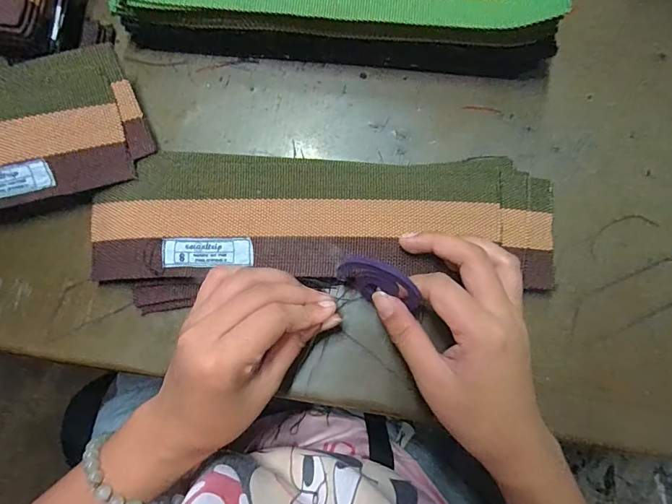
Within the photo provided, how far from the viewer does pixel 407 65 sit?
1.034ft

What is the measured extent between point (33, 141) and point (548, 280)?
355mm

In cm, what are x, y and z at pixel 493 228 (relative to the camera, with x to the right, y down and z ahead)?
(10.7, -1.6, 28.1)

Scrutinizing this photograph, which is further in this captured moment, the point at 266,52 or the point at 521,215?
the point at 266,52

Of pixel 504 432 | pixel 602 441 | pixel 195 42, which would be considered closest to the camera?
pixel 504 432

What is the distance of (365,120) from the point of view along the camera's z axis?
311 millimetres

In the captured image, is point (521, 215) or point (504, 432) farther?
point (521, 215)

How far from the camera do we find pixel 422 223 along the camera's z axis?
28.0cm

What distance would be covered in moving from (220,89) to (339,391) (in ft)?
0.786

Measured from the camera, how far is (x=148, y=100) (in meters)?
0.312

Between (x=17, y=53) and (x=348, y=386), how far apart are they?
30.8 cm

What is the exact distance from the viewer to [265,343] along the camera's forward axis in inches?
8.68

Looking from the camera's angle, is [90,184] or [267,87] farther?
[267,87]

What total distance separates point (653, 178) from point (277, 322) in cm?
29.2

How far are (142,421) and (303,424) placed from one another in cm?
17.2

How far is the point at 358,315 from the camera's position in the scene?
0.928 ft

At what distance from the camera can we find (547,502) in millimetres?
227

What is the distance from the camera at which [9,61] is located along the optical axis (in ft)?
0.873

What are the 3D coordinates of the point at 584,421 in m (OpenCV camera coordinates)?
(0.166, 0.113, 0.277)

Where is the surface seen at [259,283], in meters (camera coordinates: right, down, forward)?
(-0.045, 0.018, 0.242)

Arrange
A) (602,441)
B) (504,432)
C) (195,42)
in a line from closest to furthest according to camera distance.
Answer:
(504,432) < (602,441) < (195,42)

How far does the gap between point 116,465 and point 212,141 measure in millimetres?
220

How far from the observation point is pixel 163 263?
27.2 centimetres
